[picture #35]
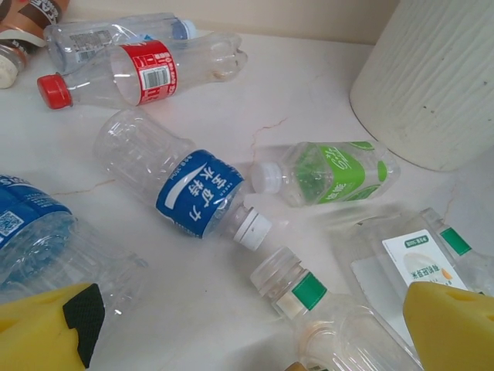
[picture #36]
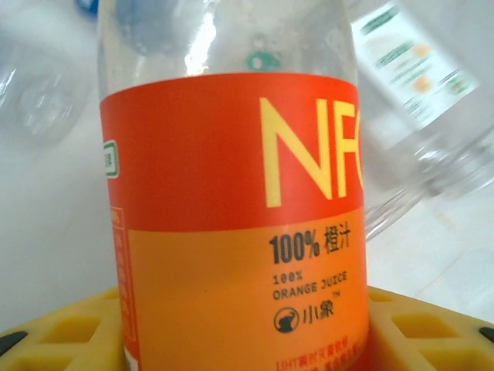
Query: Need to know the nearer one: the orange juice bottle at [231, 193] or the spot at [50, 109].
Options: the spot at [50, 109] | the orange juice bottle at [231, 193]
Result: the orange juice bottle at [231, 193]
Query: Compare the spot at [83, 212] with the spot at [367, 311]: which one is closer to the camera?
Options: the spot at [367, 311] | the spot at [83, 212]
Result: the spot at [367, 311]
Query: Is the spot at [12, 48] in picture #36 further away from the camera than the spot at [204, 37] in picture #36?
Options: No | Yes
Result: Yes
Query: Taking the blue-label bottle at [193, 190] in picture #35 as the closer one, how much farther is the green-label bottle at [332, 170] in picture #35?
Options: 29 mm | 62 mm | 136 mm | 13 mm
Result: 62 mm
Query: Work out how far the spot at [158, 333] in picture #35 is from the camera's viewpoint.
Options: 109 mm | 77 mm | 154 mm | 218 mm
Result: 218 mm
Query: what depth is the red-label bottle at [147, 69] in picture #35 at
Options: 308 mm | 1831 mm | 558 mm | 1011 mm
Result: 308 mm
